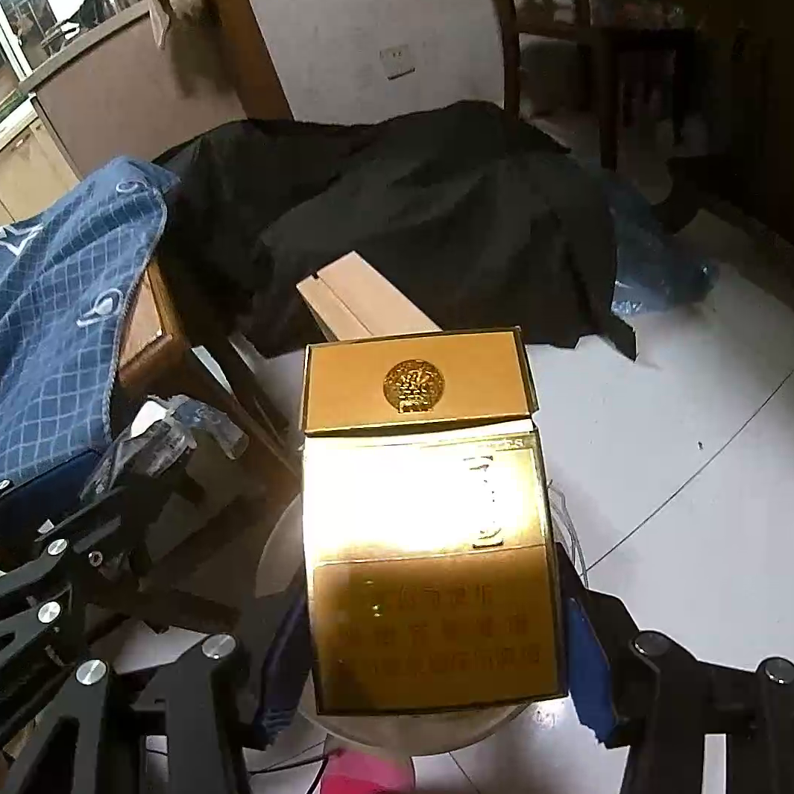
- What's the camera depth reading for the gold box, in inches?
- roughly 3.6 inches
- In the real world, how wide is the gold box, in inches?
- roughly 2.0 inches
